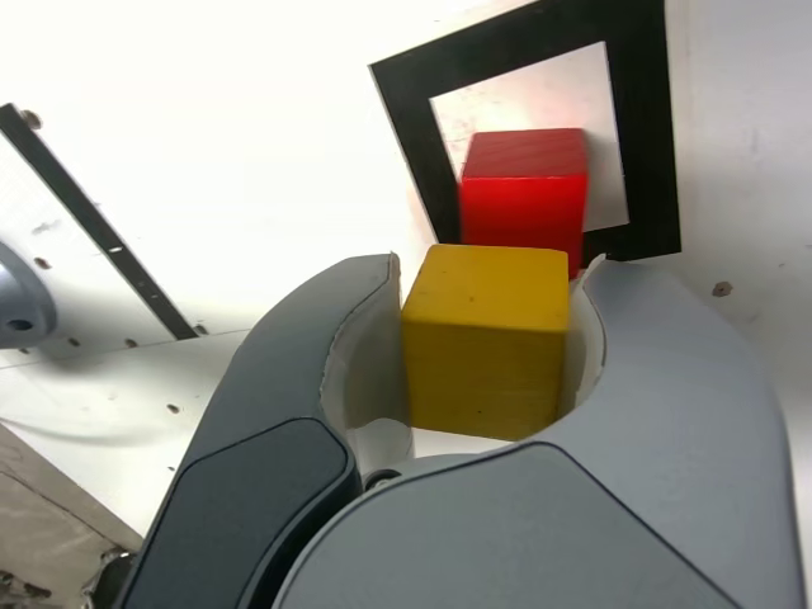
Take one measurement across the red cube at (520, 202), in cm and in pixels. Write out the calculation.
True span ≈ 3.9 cm
Edge pixels: (461, 202), (586, 202)
Apparent span = 586 - 461 = 125 px
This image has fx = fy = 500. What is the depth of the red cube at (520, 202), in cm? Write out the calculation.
Distance from the camera = focal length · true span / apparent span = 500 · 3.9 / 125 = 15.6 cm
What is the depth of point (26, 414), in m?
0.433
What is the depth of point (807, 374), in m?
0.224
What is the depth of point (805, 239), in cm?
18.6
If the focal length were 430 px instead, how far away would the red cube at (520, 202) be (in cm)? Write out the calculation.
Distance from the camera = focal length · true span / apparent span = 430 · 3.9 / 125 = 13.4 cm
